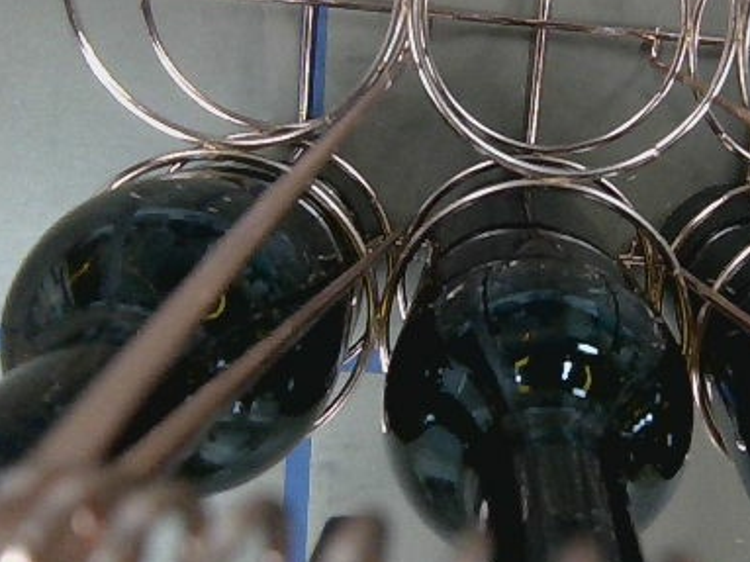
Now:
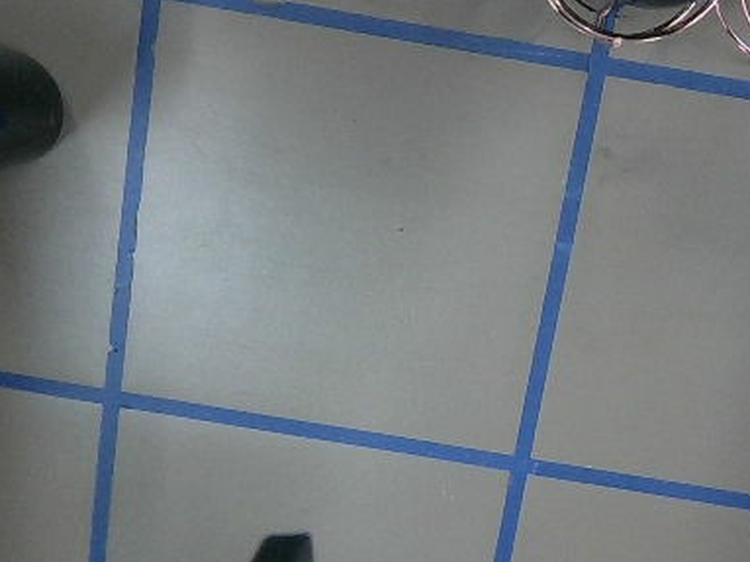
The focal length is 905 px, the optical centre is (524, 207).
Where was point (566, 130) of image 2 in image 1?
hidden
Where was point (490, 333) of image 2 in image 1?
out of view
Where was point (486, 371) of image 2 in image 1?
out of view
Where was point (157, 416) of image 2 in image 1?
out of view
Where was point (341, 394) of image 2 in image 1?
out of view
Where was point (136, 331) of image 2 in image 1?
out of view
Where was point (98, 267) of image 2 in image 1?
out of view
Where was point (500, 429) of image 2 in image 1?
out of view
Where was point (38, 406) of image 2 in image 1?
out of view
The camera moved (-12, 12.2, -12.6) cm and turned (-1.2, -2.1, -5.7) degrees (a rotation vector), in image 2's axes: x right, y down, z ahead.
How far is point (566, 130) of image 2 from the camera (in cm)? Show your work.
Match in image 1: hidden, so can't triangulate
Estimated depth ≈ 49.7 cm
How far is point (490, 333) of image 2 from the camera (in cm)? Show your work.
Match in image 1: out of view, so can't triangulate
Estimated depth ≈ 52.0 cm
